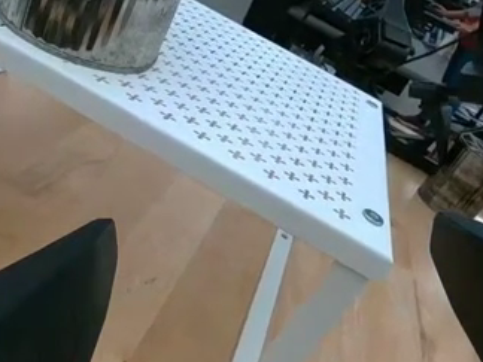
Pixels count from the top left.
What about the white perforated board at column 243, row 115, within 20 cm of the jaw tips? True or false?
true
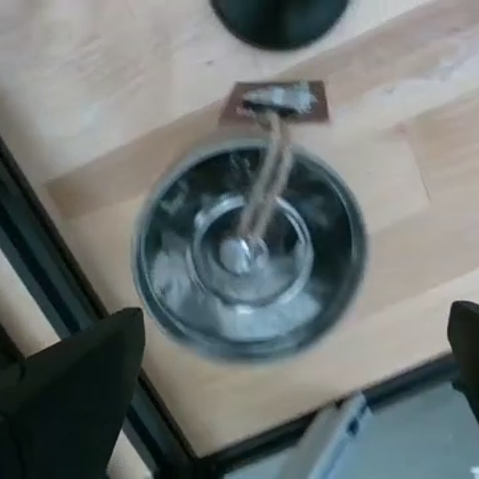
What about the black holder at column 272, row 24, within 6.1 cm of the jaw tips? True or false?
false
